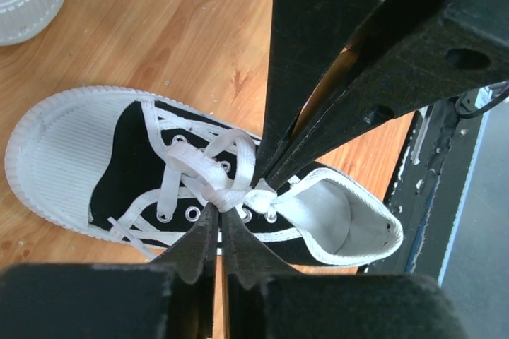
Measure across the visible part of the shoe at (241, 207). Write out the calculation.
Physical span ≈ 22.5 cm
Edge pixels: (15, 127), (383, 257)
Span in pixels = √((383 − 15)² + (257 − 127)²) = 390 px
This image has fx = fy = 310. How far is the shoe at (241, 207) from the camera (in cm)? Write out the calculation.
Distance = focal length × physical span ÷ span in pixels = 310 × 22.5 ÷ 390 = 17.9 cm
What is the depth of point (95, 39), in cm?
20.2
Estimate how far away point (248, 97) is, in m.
0.254
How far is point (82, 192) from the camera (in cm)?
16.0
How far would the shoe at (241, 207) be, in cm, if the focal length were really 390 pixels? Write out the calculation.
Distance = focal length × physical span ÷ span in pixels = 390 × 22.5 ÷ 390 = 22.5 cm
